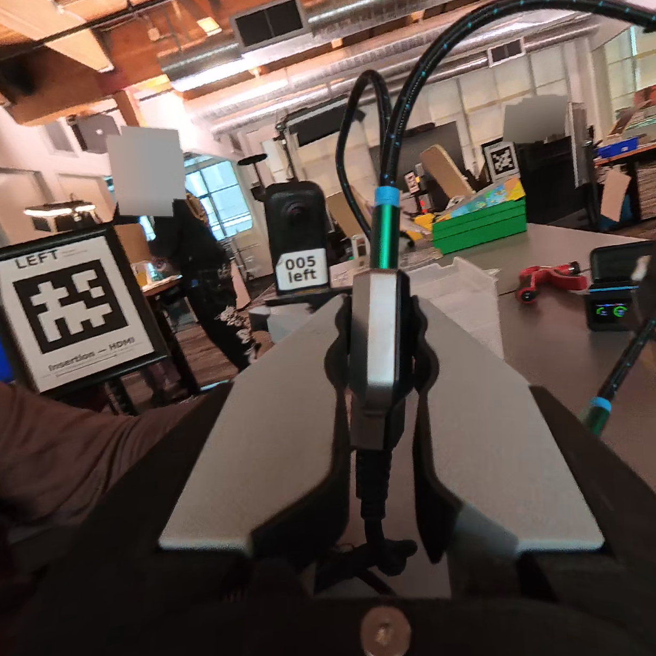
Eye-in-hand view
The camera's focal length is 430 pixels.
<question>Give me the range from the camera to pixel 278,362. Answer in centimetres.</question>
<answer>Approximately 10.3 centimetres</answer>
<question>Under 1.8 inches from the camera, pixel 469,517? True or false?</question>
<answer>False</answer>
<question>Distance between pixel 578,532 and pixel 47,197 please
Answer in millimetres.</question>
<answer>Approximately 6506 millimetres</answer>
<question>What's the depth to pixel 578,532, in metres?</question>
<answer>Approximately 0.060 metres</answer>
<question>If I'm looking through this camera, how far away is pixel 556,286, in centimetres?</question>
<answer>Approximately 67.6 centimetres</answer>
